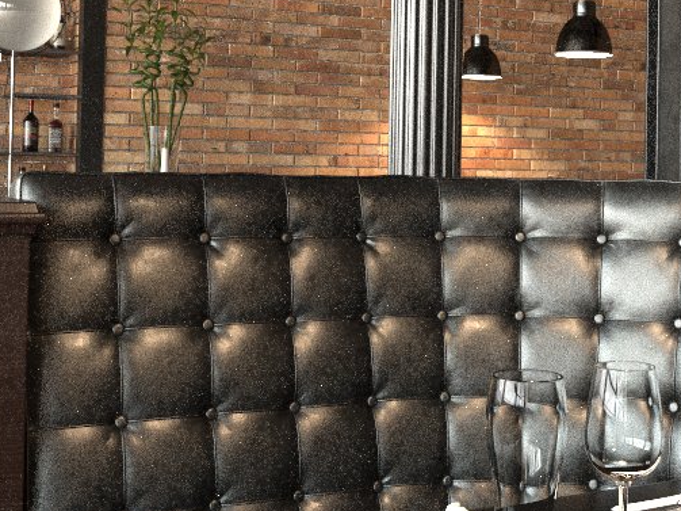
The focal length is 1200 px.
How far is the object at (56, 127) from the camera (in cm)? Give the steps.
Edges: (56, 103), (56, 153)
Actual size ≈ 28.3 cm
Size in the image = 153 − 103 = 50 px
Distance from the camera = focal length × actual size ÷ size in the image = 1200 × 28.3 ÷ 50 = 679.2 cm
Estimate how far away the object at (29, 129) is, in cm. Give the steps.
Edges: (32, 99), (29, 152)
Actual size ≈ 29.7 cm
Size in the image = √((32 − 29)² + (152 − 99)²) = 53 px
Distance from the camera = focal length × actual size ÷ size in the image = 1200 × 29.7 ÷ 53 = 672.5 cm
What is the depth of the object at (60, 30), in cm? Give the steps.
Edges: (63, 5), (60, 49)
Actual size ≈ 25.3 cm
Size in the image = √((63 − 60)² + (49 − 5)²) = 44 px
Distance from the camera = focal length × actual size ÷ size in the image = 1200 × 25.3 ÷ 44 = 690.0 cm
